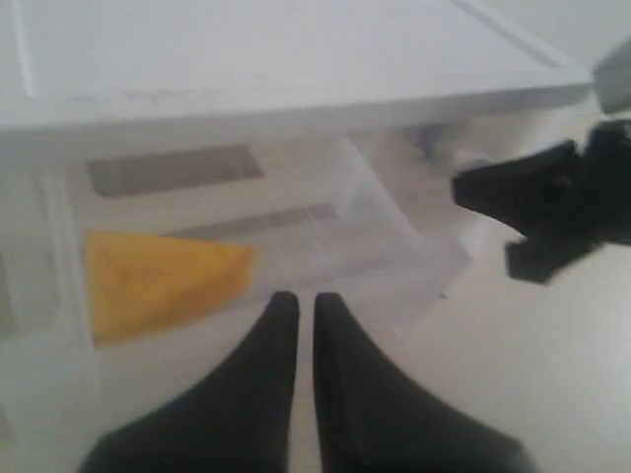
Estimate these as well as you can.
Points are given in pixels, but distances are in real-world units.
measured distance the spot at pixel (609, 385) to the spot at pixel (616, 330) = 2.9 inches.
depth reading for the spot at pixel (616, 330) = 18.9 inches.
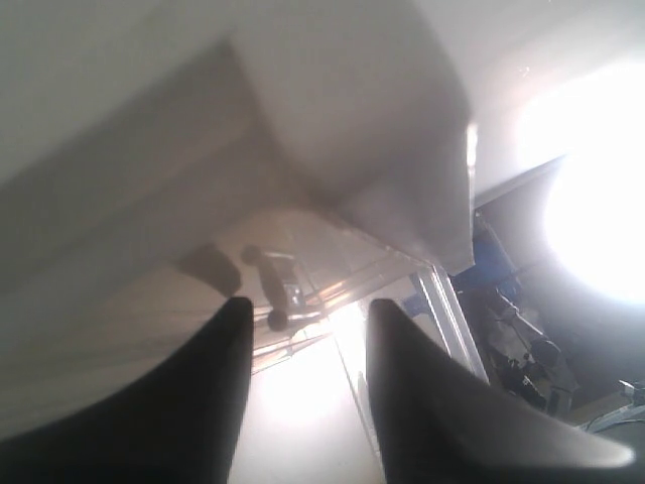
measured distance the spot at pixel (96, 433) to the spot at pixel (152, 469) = 0.6 inches.
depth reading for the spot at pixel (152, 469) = 1.9 inches.
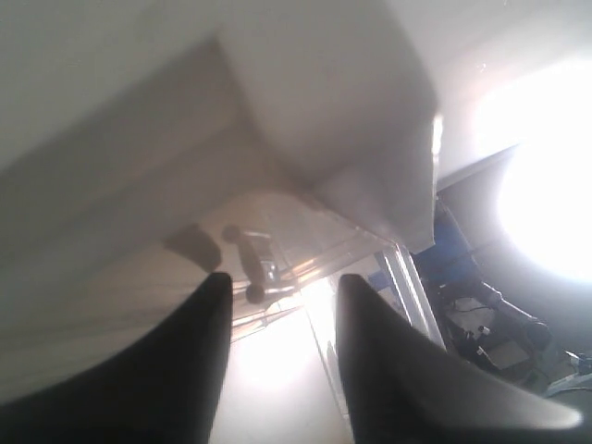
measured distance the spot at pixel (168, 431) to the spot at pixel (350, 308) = 2.2 inches.
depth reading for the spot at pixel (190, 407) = 3.0 inches.
